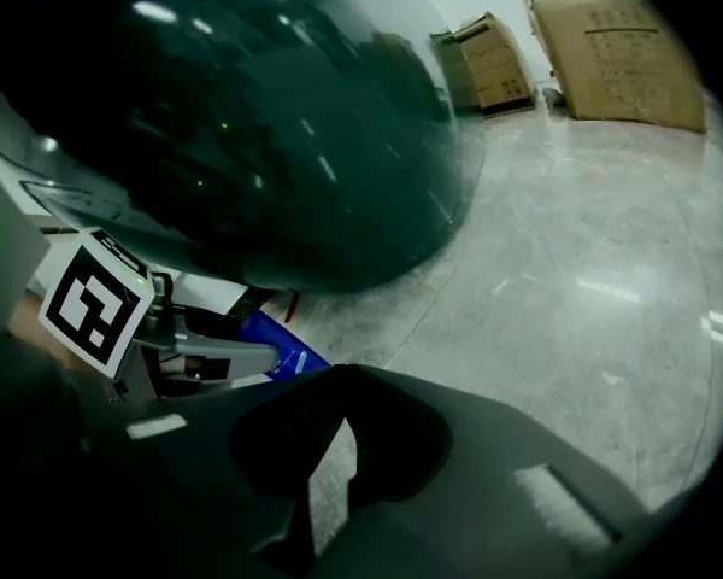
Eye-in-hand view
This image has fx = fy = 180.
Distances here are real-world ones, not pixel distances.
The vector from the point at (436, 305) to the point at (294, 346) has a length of twenty centimetres.
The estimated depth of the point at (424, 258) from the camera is thirty-three centimetres.
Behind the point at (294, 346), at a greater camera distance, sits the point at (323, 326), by twenty-one centimetres.
